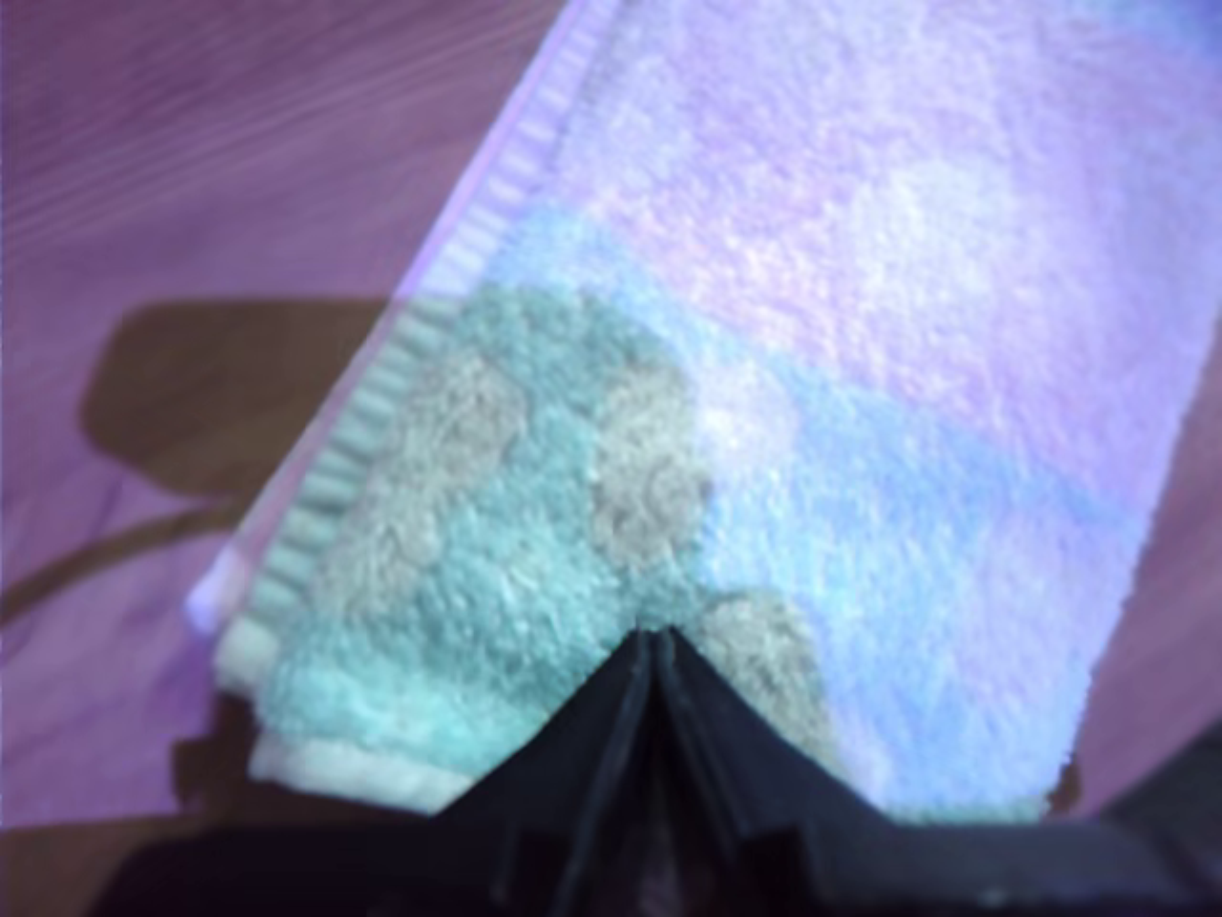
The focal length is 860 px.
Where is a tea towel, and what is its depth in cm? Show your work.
Location: (802, 344)
Edges: (331, 398), (1182, 415)
Size in the image = sqrt((1182 - 331)^2 + (415 - 398)^2) = 851 px
Real size: about 14.2 cm
Distance = focal length * real size / size in the image = 860 * 14.2 / 851 = 14.4 cm
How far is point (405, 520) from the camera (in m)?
0.122
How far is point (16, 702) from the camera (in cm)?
12.4
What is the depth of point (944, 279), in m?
0.143
